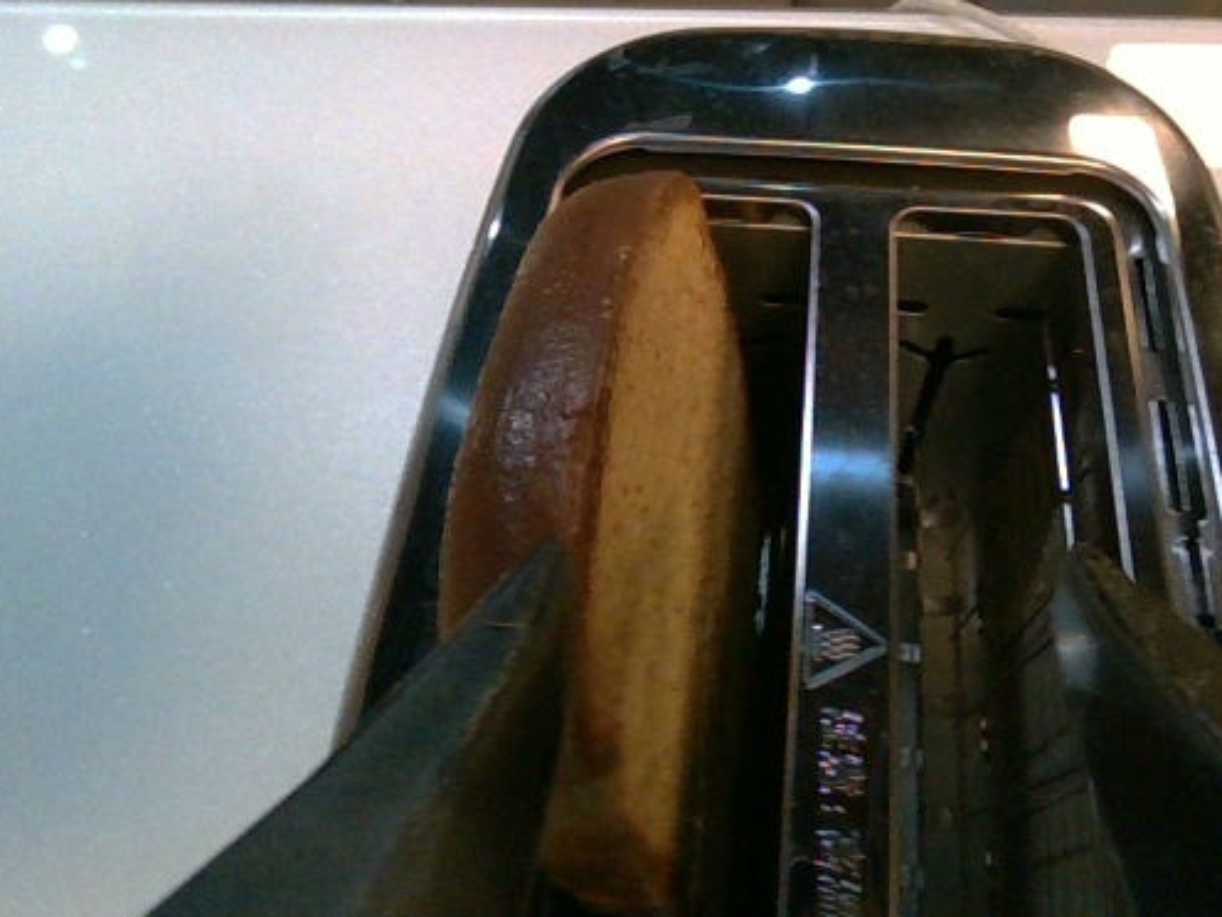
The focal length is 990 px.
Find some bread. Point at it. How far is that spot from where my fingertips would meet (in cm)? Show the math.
Where the fingertips would meet: pixel (808, 574), depth ~ 10.0 cm
Bread: pixel (622, 494), depth ~ 12.6 cm
Forward = object depth - fingertip depth = 12.6 - 10.0 = 2.6 cm
Right of the fingertips ~ -2.2 cm
Down from the fingertips ~ -0.5 cm
Straight-line distance = sqrt(forward**2 + right**2 + down**2) = sqrt(2.6**2 + (-2.2)**2 + (-0.5)**2) = 3.4 cm
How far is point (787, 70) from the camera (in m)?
0.211
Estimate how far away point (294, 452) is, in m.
0.378
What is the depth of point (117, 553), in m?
0.357
